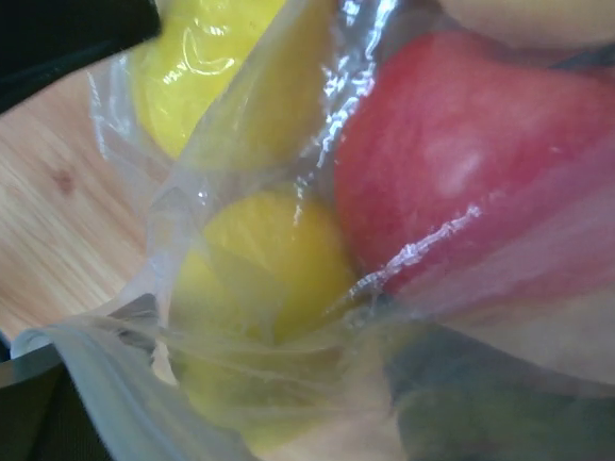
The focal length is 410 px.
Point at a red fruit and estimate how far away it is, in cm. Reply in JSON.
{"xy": [474, 178], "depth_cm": 13.7}
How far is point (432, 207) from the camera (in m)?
0.143
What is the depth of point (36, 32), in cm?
9.8
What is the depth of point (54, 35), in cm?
10.1
